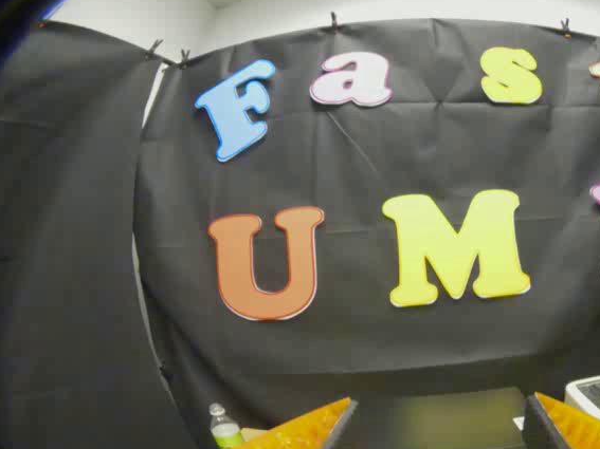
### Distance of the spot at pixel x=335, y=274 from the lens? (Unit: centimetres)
Approx. 80.9 cm.

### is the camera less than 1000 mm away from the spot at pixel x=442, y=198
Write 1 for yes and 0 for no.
1

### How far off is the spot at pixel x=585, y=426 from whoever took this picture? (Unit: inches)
Approx. 2.6 in.

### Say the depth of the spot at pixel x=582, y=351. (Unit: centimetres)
Approx. 57.2 cm.

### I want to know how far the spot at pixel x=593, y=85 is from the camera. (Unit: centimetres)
Approx. 74.3 cm.

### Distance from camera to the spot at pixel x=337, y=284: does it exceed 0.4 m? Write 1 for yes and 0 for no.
1

